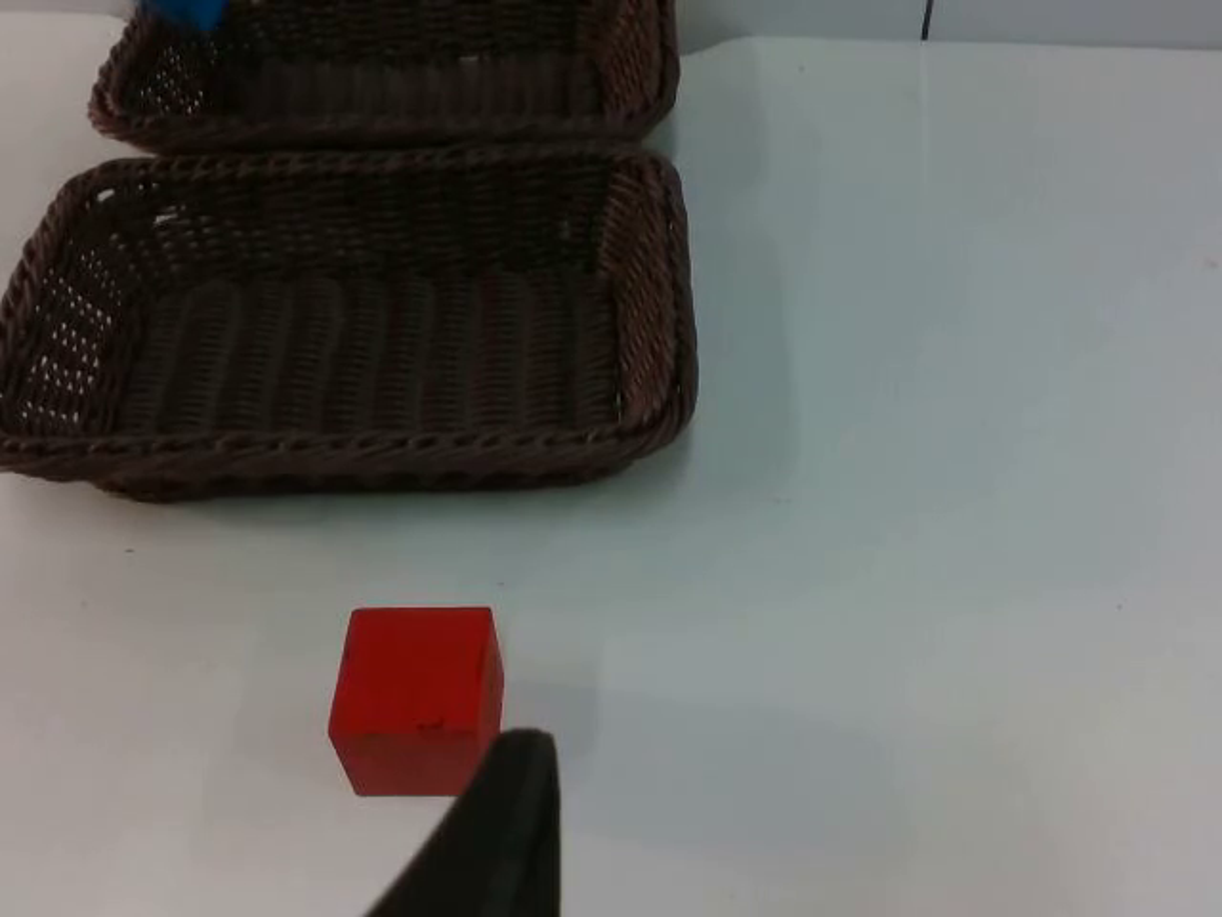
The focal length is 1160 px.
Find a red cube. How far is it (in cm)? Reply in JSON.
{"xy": [422, 679], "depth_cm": 38.6}
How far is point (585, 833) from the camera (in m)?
0.399
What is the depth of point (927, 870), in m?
0.386
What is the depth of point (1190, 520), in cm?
47.1
